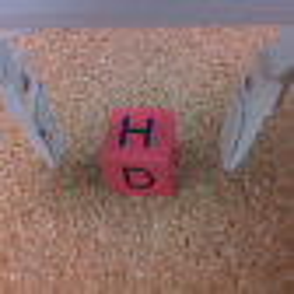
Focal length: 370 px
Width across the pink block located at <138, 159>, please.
I'd estimate 3.5 cm.
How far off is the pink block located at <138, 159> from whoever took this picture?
18.1 cm from the camera.
